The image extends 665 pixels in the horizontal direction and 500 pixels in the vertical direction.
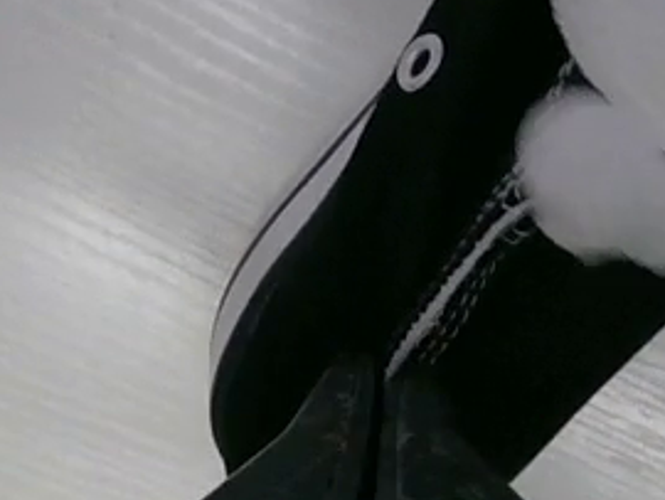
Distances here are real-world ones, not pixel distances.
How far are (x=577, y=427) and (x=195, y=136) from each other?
97 mm

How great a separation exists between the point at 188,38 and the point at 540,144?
7.8 centimetres

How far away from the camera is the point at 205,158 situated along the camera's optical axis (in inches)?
7.36

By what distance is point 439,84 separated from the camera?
0.467 ft

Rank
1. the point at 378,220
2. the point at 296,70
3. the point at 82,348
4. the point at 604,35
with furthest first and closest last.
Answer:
the point at 82,348 > the point at 296,70 > the point at 378,220 > the point at 604,35

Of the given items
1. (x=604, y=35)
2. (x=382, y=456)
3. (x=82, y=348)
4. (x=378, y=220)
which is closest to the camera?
(x=382, y=456)

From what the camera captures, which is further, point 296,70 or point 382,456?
point 296,70

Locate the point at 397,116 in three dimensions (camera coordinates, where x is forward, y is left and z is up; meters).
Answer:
(0.147, -0.010, 0.020)

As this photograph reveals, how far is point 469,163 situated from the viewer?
0.139 metres

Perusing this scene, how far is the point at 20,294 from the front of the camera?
19.9 centimetres

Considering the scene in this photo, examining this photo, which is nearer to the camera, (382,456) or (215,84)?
(382,456)

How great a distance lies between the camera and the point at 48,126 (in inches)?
7.39

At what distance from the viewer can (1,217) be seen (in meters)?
0.194

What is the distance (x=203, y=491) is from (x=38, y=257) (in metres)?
0.060

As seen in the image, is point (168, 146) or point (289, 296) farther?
point (168, 146)

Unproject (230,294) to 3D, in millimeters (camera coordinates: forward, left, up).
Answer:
(193, 20, -9)

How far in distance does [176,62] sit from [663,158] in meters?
0.096

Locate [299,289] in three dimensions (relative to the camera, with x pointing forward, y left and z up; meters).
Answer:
(0.157, 0.005, -0.006)

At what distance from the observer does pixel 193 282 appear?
0.640 ft

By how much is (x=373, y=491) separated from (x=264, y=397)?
0.224ft

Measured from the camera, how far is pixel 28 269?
19.7cm

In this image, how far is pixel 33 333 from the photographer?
0.202 m

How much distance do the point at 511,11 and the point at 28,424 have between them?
0.442 feet
